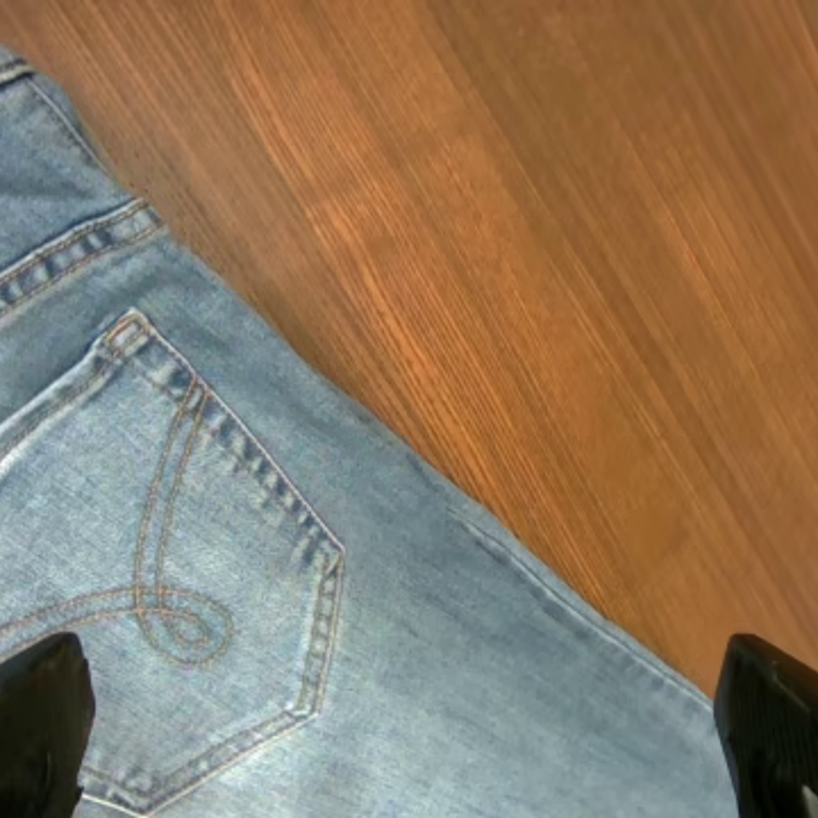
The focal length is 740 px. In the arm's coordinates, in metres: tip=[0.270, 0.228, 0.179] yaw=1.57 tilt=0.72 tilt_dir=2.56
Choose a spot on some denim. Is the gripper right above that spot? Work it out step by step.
Denim: pixel (23, 451)
Spot straight below the gripper: (177, 560)
Error right in the image ≈ -0.052 m
Error up in the image ≈ 0.038 m
Image right, in the arm's axes = (cos(yaw), sin(yaw)) = (cos(1.57), sin(1.57)) = (0.001, 1.000)
Image up, in the arm's axes = (-sin(yaw), cos(yaw)) = (-1.000, 0.001)
Move = error right × image right + error up × image up = -0.052 × (0.001, 1.000) + 0.038 × (-1.000, 0.001) = (-0.038, -0.052) m
Target = tip + move = (0.270, 0.228) + (-0.038, -0.052) = (0.232, 0.176) m
Length of the move = √((-0.038)² + (-0.052)²) = 0.064 m
Lined up (within 0.02 m)? 0.064 ≥ 0.02, so no
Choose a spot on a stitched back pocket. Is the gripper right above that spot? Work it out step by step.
Stitched back pocket: pixel (119, 526)
Spot straight below the gripper: (177, 560)
Error right in the image ≈ -0.020 m
Error up in the image ≈ 0.012 m
Image right, in the arm's axes = (cos(yaw), sin(yaw)) = (cos(1.57), sin(1.57)) = (0.001, 1.000)
Image up, in the arm's axes = (-sin(yaw), cos(yaw)) = (-1.000, 0.001)
Move = error right × image right + error up × image up = -0.020 × (0.001, 1.000) + 0.012 × (-1.000, 0.001) = (-0.012, -0.020) m
Target = tip + move = (0.270, 0.228) + (-0.012, -0.020) = (0.258, 0.208) m
Length of the move = √((-0.012)² + (-0.020)²) = 0.023 m
Lined up (within 0.02 m)? 0.023 ≥ 0.02, so no
